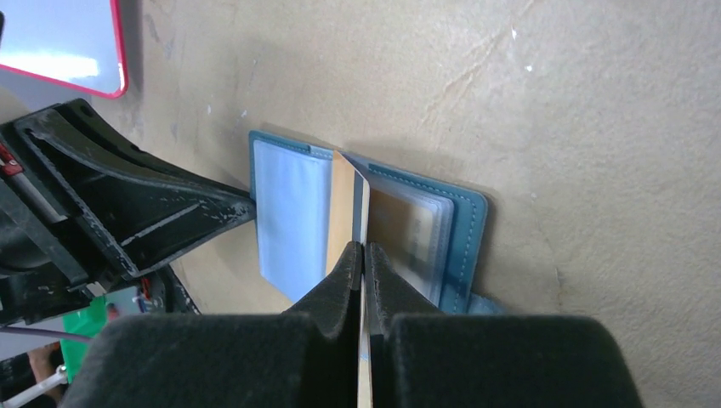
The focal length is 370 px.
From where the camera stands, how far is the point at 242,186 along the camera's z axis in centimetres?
26.7

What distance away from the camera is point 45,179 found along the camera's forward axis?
0.183m

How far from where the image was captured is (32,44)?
358 millimetres

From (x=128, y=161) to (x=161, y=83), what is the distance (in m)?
0.170

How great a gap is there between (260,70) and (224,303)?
0.718 ft

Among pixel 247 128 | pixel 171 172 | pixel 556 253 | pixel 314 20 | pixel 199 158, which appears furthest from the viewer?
pixel 199 158

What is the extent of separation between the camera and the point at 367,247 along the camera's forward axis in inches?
5.25

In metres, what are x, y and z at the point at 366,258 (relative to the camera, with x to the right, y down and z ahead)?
(0.000, 0.016, 0.124)

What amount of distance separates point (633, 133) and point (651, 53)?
0.020 meters

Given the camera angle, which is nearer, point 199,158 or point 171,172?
point 171,172

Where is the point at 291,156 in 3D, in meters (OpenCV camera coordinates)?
(-0.042, -0.029, 0.202)

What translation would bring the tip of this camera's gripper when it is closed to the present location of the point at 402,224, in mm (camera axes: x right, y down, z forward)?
(17, -9, 8)

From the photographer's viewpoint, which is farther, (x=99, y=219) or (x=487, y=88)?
(x=99, y=219)

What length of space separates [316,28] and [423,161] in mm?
89

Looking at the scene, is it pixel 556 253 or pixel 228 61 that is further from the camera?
pixel 228 61

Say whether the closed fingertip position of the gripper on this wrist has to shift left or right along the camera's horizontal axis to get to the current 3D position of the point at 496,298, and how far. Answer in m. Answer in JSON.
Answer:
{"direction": "right", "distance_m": 0.051}

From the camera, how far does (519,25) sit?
11.4cm

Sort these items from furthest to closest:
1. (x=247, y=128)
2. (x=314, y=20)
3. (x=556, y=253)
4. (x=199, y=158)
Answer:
(x=199, y=158) → (x=247, y=128) → (x=314, y=20) → (x=556, y=253)

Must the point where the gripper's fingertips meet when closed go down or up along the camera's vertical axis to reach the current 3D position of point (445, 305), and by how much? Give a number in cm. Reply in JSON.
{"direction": "down", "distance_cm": 2.3}

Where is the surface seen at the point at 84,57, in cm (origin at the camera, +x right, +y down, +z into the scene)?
(-28.0, -15.1, 36.1)

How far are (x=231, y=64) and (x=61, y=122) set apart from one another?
0.333ft

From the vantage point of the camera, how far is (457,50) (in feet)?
0.430

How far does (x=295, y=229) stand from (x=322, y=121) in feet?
0.206

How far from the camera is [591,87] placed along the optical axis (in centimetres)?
10.5

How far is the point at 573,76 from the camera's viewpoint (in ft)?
0.352

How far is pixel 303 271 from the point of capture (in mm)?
214

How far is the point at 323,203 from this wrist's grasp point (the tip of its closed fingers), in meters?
0.050
